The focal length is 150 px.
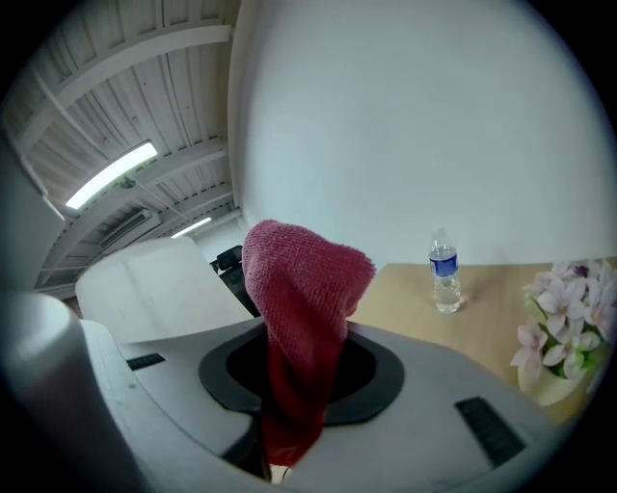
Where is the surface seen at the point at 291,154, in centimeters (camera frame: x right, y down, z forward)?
(-8.6, -62.0, 91.4)

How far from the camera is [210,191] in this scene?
128.26 inches

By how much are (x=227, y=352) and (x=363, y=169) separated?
26.99 inches

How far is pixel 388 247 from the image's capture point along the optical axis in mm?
636

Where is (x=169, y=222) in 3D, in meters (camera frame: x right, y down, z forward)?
(-3.428, -0.534, 2.892)

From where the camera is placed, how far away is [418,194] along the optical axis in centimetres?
41.4

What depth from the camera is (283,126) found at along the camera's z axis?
82.1 cm

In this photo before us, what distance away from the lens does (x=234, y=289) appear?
55.65 inches

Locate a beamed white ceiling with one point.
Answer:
(145, 58)

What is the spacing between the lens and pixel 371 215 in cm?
63.5

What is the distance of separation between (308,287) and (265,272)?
21 mm

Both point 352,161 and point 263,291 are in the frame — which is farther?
point 352,161

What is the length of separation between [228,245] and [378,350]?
5136 millimetres

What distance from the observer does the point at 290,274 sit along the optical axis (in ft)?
0.21

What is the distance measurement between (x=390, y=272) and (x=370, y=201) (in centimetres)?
32.9

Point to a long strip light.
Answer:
(110, 176)

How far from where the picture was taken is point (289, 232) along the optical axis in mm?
72

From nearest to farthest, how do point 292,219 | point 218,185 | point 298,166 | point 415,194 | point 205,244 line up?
1. point 415,194
2. point 298,166
3. point 292,219
4. point 218,185
5. point 205,244

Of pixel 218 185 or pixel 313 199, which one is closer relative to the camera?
pixel 313 199
